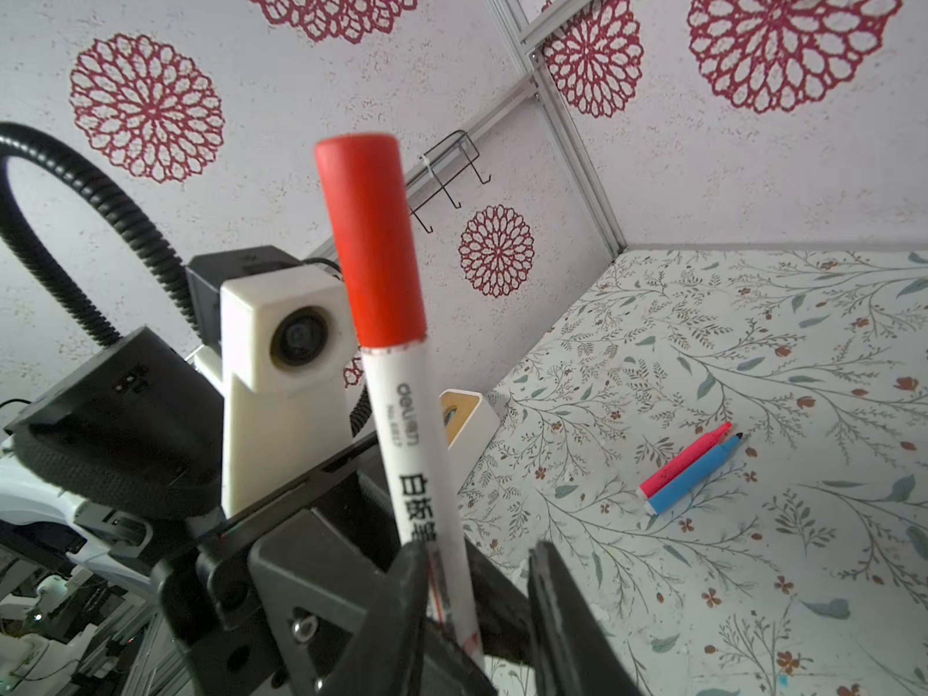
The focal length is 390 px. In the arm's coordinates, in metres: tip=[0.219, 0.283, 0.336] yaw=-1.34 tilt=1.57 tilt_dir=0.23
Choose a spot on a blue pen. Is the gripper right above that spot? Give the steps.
Blue pen: at (718, 455)
Spot straight below the gripper: (475, 562)
Gap right in the picture ≈ 0.098 m
Gap up in the picture ≈ 0.245 m
Picture right, in the arm's axes = (cos(yaw), sin(yaw)) = (cos(-1.34), sin(-1.34)) = (0.229, -0.973)
Picture up, in the arm's axes = (-sin(yaw), cos(yaw)) = (0.973, 0.229)
Move = gap right × picture right + gap up × picture up = 0.098 × (0.229, -0.973) + 0.245 × (0.973, 0.229) = (0.261, -0.039) m
New position = tip + move = (0.219, 0.283) + (0.261, -0.039) = (0.480, 0.244) m
Length of the move = √(0.261² + (-0.039)²) = 0.264 m
Lined up (within 0.02 m)? 0.264 ≥ 0.02, so no
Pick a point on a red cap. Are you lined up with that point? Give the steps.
Red cap: at (357, 161)
Spot straight below the gripper: (475, 562)
Gap right in the picture ≈ 0.028 m (measured parallel to the ground, though from here the point appears left of the landing spot)
Gap up in the picture ≈ 0.016 m
Picture right, in the arm's axes = (cos(yaw), sin(yaw)) = (cos(-1.34), sin(-1.34)) = (0.229, -0.973)
Picture up, in the arm's axes = (-sin(yaw), cos(yaw)) = (0.973, 0.229)
Move = gap right × picture right + gap up × picture up = 0.028 × (0.229, -0.973) + 0.016 × (0.973, 0.229) = (0.022, -0.024) m
New position = tip + move = (0.219, 0.283) + (0.022, -0.024) = (0.241, 0.259) m
Length of the move = √(0.022² + (-0.024)²) = 0.033 m
Lined up (within 0.02 m)? 0.033 ≥ 0.02, so no
